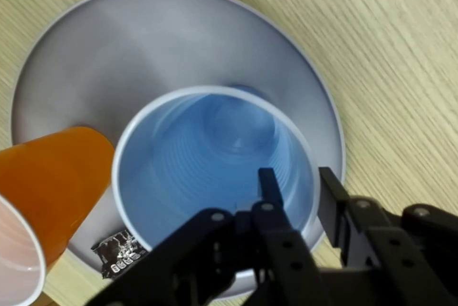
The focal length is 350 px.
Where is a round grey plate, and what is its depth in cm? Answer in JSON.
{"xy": [150, 40], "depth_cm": 24.8}
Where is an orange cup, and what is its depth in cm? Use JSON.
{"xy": [13, 197], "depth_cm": 17.2}
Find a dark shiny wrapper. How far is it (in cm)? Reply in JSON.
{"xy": [120, 251], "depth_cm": 29.4}
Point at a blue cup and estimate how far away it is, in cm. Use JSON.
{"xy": [209, 134], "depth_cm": 25.2}
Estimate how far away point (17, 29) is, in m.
0.262
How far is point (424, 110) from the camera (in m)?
0.246
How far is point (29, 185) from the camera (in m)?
0.187
